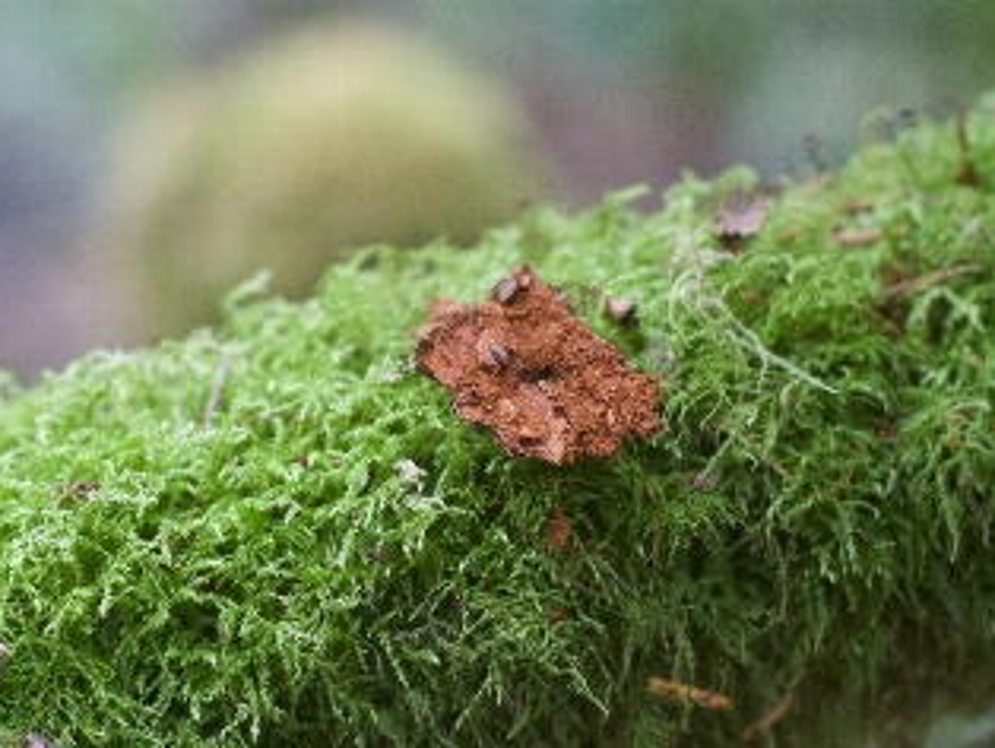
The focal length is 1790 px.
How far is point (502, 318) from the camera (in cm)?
21.4
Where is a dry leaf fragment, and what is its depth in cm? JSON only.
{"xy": [537, 375], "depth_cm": 20.9}
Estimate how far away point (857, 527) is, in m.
0.212
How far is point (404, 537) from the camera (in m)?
0.201
